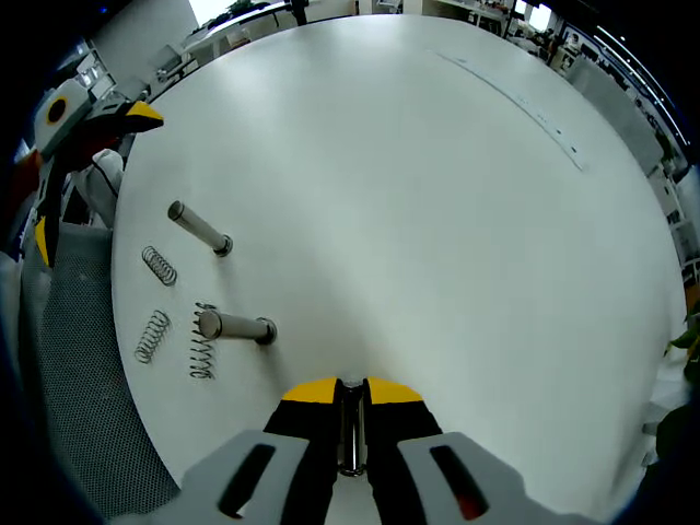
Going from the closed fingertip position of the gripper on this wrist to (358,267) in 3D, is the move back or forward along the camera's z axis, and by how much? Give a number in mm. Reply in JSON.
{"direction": "forward", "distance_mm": 20}

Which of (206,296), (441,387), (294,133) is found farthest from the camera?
(294,133)

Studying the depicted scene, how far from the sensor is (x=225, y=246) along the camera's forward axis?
14.8 centimetres

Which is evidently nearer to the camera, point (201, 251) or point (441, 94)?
point (201, 251)

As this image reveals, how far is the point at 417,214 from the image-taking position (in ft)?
0.50

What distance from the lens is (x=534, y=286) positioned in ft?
0.44

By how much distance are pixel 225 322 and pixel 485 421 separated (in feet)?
0.53

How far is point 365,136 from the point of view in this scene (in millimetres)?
178

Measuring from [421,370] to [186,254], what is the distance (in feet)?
0.65

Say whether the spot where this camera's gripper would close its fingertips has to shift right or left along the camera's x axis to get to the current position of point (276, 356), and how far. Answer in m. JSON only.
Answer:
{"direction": "left", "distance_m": 0.053}

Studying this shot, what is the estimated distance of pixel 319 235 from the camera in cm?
15.3

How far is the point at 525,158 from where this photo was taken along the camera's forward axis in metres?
0.17

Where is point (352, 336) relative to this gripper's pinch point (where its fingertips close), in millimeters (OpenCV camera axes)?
(-5, -23, 8)

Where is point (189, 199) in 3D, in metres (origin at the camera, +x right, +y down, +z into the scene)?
(-0.158, -0.069, 0.173)

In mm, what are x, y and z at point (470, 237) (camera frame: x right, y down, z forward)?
(82, -24, 147)

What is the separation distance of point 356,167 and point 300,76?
8.28 inches

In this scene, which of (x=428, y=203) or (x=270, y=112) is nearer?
(x=428, y=203)

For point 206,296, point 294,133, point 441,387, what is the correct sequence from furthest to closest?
point 294,133, point 206,296, point 441,387

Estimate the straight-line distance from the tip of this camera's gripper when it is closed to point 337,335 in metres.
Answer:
0.03

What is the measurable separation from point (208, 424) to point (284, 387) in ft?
0.26

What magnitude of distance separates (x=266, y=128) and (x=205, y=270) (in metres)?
0.15

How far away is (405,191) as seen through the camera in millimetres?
159

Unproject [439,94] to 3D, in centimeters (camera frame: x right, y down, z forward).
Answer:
(10.0, -20.8, 19.9)

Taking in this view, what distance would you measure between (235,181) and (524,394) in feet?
0.94

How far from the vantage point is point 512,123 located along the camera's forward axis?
0.609ft

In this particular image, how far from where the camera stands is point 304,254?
0.15 m

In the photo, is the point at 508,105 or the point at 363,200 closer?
the point at 363,200
